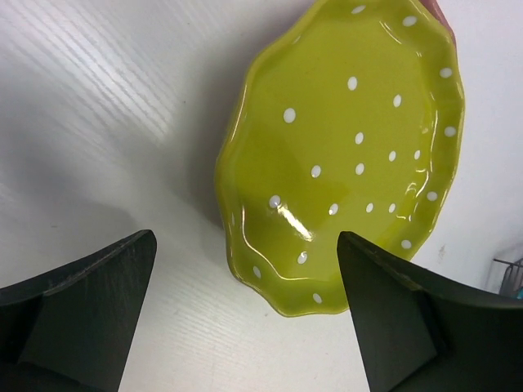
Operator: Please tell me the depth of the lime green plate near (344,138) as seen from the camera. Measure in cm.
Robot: About 19.7cm.
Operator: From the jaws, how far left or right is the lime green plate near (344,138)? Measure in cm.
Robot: 5.9cm right.
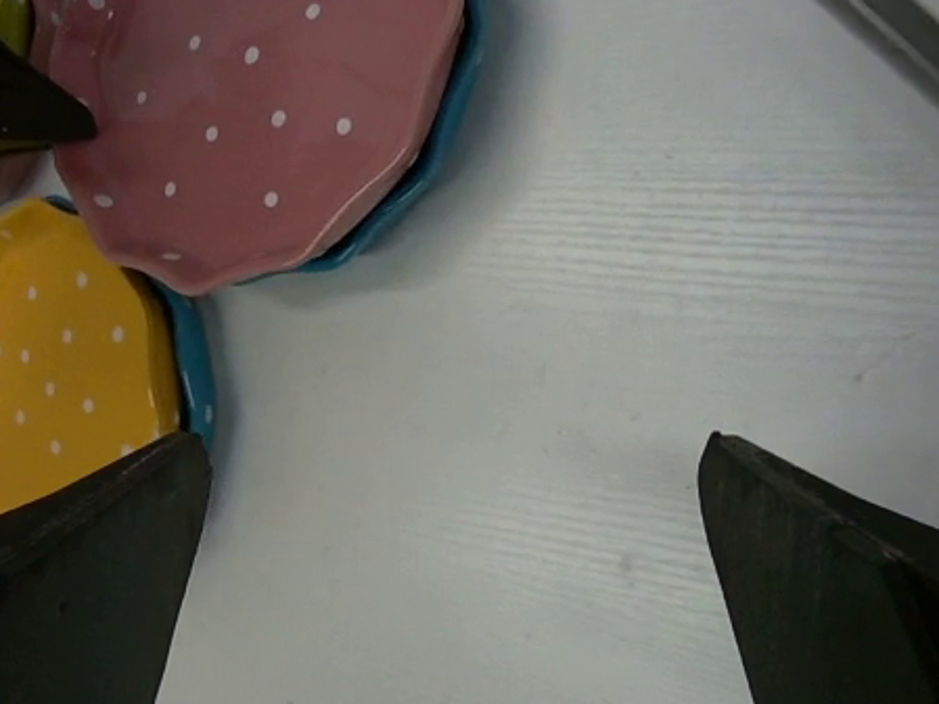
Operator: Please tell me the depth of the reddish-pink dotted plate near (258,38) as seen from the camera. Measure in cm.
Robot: About 31.8cm.
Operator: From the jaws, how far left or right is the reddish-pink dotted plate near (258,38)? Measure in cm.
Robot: 7.5cm left.
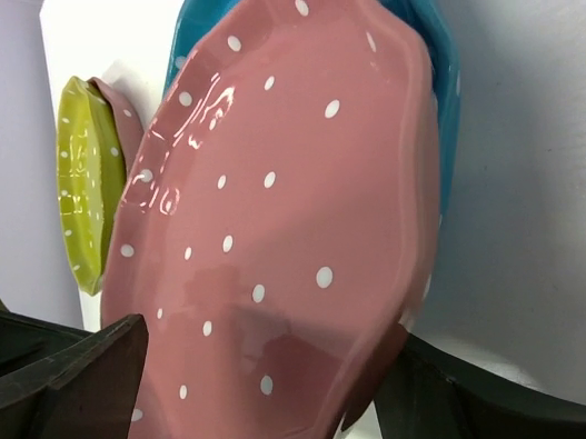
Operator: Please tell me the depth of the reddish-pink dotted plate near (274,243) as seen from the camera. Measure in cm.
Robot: About 16.2cm.
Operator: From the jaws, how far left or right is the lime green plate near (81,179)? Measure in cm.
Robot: 17.9cm left.
